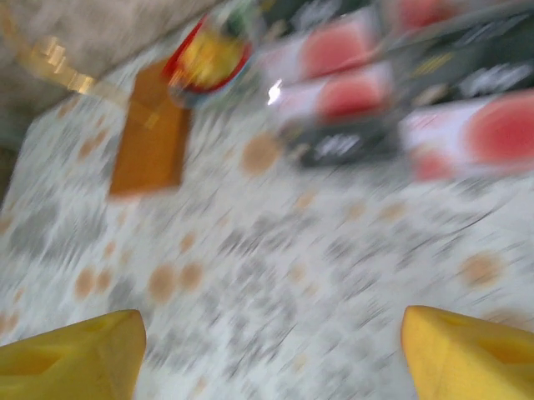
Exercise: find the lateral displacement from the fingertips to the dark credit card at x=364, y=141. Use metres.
It comes to 0.070 metres to the right.
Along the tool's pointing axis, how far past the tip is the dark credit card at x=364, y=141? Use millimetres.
It's 165 millimetres.
